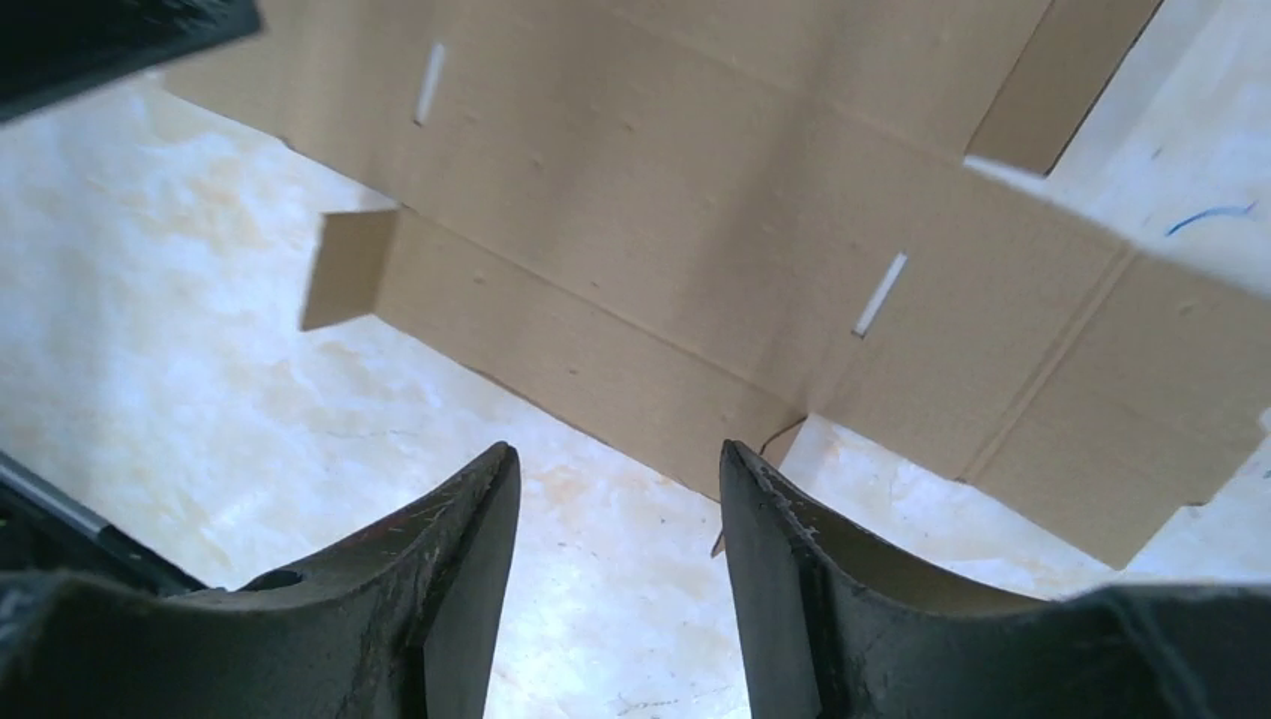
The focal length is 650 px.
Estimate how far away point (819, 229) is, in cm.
21.0
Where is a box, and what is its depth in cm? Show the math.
Pixel: (699, 243)
Edge pixels: (314, 282), (1217, 282)
Size in the image = 1217 − 314 = 903 px
True size ≈ 28.1 cm
Depth = focal length × true size ÷ size in the image = 650 × 28.1 ÷ 903 = 20.2 cm
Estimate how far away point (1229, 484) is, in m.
0.197
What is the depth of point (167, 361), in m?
0.316
